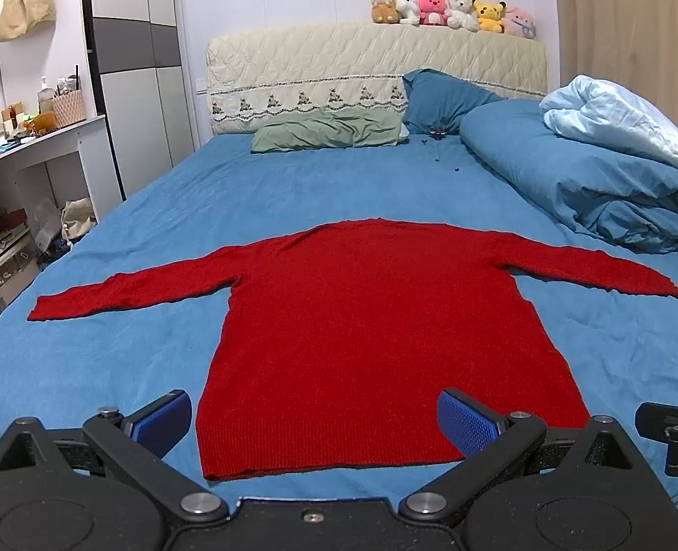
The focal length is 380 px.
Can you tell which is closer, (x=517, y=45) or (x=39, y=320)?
(x=39, y=320)

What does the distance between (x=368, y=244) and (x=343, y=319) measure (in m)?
0.23

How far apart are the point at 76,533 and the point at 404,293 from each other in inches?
20.78

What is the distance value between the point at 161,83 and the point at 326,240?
143.0 centimetres

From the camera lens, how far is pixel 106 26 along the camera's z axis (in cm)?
101.3

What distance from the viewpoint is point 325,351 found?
451mm

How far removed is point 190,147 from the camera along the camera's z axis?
187.9cm

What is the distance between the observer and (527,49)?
154.1 centimetres

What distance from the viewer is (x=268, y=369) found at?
1.400 feet

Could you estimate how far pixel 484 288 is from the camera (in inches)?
21.62

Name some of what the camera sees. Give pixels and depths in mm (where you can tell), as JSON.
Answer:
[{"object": "quilted headboard", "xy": [370, 68], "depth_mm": 1649}, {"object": "cluttered white shelf", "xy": [1, 197], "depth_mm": 971}, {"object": "red knit sweater", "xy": [360, 320], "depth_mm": 499}, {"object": "blue bed sheet", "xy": [114, 361], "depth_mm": 440}, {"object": "pale blue blanket", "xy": [621, 120]}, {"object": "rolled blue duvet", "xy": [590, 181], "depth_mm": 668}]

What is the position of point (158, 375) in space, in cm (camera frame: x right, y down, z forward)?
(-22.3, 12.1, 42.1)

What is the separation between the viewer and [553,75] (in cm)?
154.8

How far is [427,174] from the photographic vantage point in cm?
108.5

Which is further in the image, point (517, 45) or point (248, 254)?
point (517, 45)

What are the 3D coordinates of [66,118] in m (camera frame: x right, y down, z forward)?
(-0.901, -0.559, 0.964)

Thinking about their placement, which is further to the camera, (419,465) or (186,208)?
(186,208)

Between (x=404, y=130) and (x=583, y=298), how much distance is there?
43.72 inches
